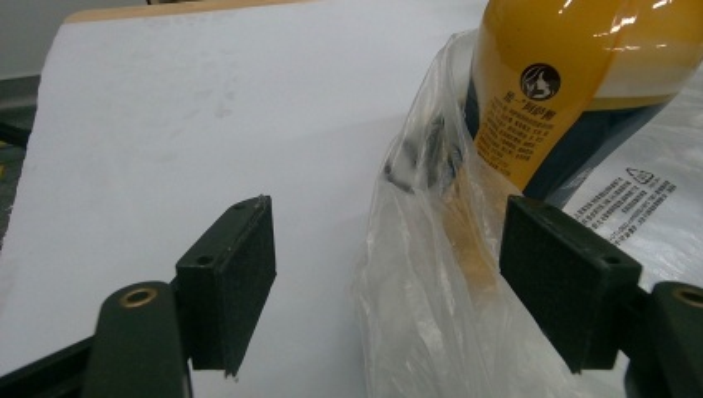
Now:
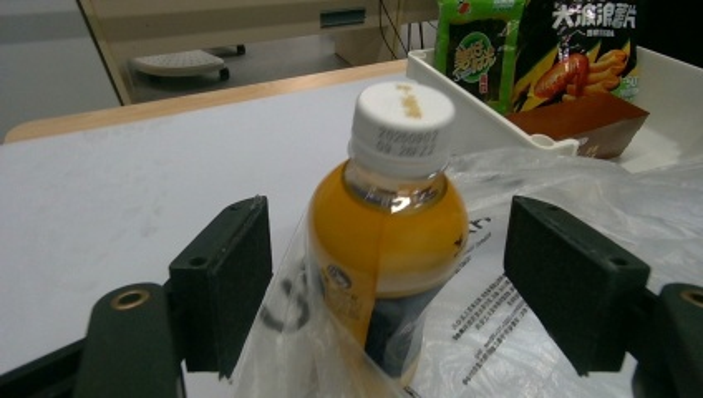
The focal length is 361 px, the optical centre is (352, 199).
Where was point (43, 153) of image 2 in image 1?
[106, 34]
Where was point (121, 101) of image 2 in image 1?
hidden
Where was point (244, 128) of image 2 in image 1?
[313, 26]
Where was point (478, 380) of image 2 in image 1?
hidden
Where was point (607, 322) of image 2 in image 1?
on the gripper
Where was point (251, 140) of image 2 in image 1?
[321, 37]
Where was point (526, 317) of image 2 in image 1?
[645, 226]
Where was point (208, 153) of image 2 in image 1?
[277, 46]
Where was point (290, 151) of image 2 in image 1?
[365, 51]
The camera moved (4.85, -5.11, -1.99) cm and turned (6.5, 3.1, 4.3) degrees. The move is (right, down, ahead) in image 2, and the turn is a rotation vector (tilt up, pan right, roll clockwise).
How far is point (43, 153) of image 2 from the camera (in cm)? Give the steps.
Same point in image 1: (106, 34)
Lens distortion: small
Without the rotation = (106, 34) rotated by (-6.5, -3.1, -4.3) degrees = (77, 95)
Parallax in y = 95 - 153 = -58 px
Pixels from centre = 95 - 199 = -104 px
Depth = (focal length * move down - pixels from centre * move ahead) / parallax = (361 * (-5.11) - (-104) * (-1.99)) / (-58) = (-1844.71 - 206.96) / (-58) = -2051.67 / (-58) = 35.4 cm
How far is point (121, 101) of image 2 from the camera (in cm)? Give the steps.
Same point in image 1: hidden, so can't triangulate
Depth ~ 128.7 cm
